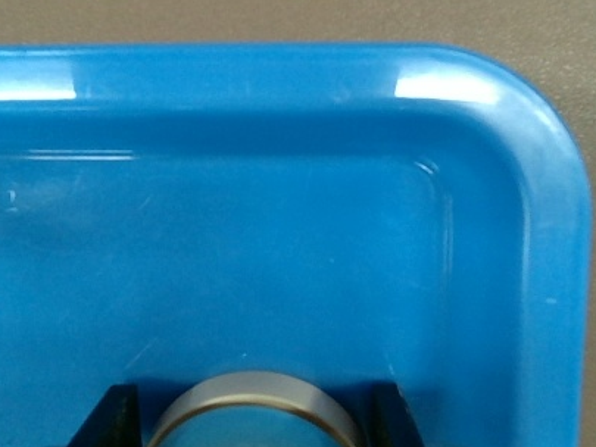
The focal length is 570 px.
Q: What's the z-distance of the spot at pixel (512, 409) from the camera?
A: About 12.5 centimeters.
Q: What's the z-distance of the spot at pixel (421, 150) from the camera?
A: About 13.5 centimeters.
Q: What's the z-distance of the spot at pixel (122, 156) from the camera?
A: About 14.6 centimeters.
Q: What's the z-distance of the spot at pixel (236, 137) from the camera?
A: About 13.1 centimeters.
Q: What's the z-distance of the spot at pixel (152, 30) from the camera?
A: About 14.4 centimeters.
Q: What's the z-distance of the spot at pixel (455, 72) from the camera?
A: About 11.1 centimeters.
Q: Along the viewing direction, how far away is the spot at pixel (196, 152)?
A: About 14.3 centimeters.
